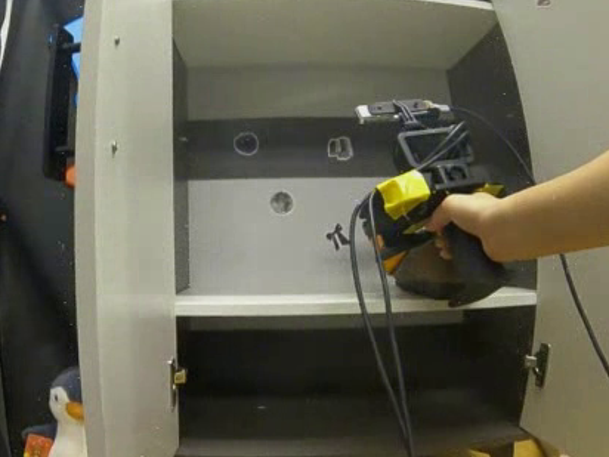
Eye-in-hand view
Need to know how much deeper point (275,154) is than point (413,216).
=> 13.9 inches
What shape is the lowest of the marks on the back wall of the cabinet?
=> It is round.
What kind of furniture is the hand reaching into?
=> The hand is reaching into an open cabinet with shelves.
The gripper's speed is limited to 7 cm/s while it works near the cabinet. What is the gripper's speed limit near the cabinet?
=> The speed limit is 7 cm/s.
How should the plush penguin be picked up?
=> Grip it gently around its body, since it is a soft toy.
